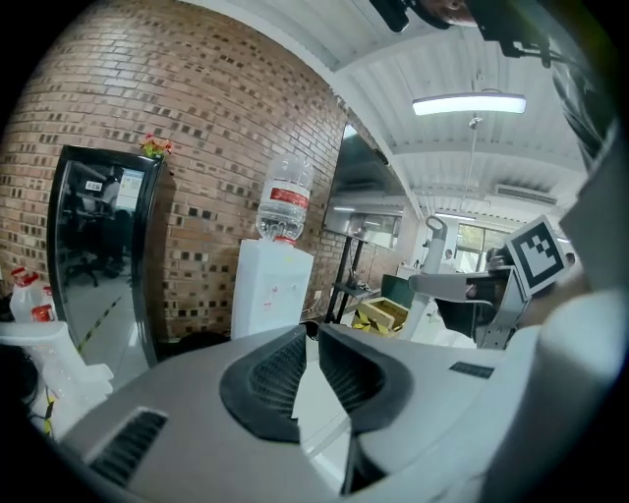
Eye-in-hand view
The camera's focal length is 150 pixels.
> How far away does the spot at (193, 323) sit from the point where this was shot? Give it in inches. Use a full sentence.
From the viewpoint of this photo, the spot at (193, 323) is 30.3 inches away.
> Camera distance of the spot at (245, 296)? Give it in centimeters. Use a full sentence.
The range from the camera to the spot at (245, 296) is 66.7 centimeters.
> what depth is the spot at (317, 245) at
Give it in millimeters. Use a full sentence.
The spot at (317, 245) lies at roughly 1427 millimeters from the camera.
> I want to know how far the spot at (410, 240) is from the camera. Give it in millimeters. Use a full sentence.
Measured from the camera, the spot at (410, 240) is 4298 millimeters away.
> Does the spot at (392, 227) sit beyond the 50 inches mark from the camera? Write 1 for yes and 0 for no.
1
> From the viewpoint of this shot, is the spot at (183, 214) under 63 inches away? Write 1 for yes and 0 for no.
1
